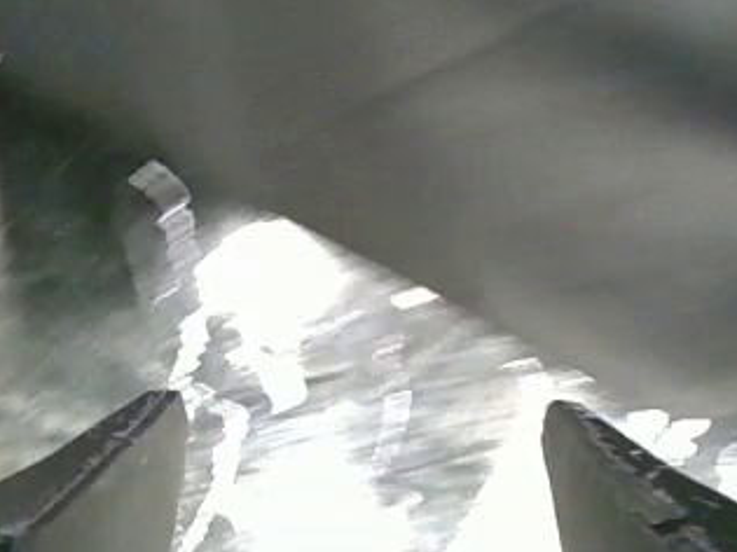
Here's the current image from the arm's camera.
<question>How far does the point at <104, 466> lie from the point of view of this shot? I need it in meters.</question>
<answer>0.109 m, roughly.</answer>
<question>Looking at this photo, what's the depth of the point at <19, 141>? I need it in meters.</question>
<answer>Somewhere near 0.147 m.</answer>
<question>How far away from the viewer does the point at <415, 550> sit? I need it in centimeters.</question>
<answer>I'd say 21.5 cm.</answer>
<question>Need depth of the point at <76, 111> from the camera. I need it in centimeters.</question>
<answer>Looks like 14.7 cm.</answer>
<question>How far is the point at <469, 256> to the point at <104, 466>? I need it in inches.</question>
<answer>3.7 in</answer>
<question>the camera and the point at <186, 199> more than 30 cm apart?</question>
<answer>no</answer>
